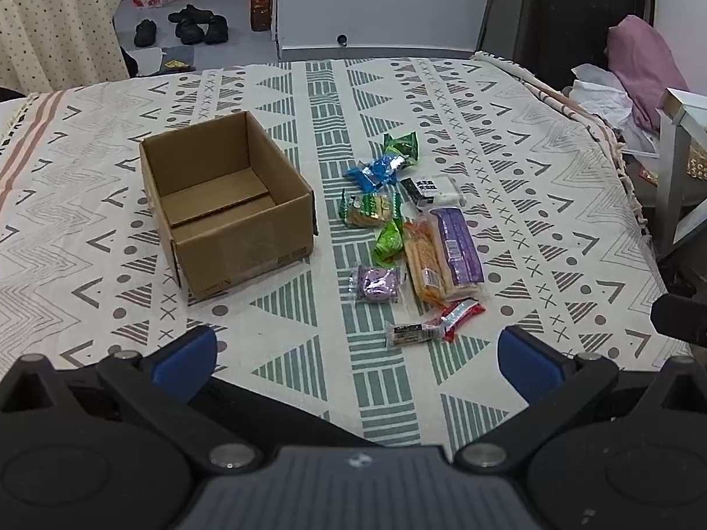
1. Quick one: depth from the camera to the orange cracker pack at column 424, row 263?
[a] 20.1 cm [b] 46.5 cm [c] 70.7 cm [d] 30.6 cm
b
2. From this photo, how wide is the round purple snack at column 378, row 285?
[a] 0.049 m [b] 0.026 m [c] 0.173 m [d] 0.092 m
a
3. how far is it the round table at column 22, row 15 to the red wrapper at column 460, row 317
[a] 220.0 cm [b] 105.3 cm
b
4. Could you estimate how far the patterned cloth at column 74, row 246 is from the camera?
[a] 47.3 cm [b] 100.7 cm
a
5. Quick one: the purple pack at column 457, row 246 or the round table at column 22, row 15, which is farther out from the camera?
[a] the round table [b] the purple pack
a
